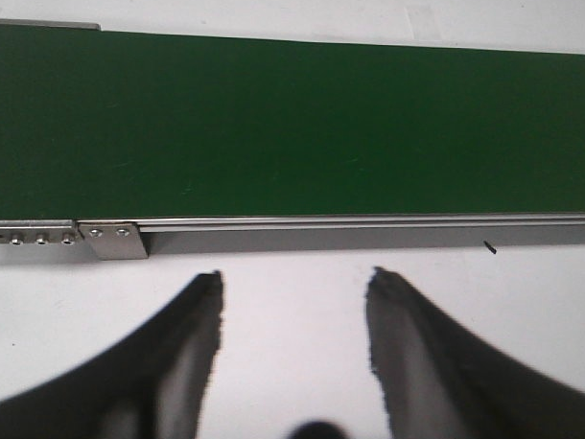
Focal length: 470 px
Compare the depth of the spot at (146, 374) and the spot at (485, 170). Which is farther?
the spot at (485, 170)
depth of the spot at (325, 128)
33.7cm
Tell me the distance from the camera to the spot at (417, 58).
37.4cm
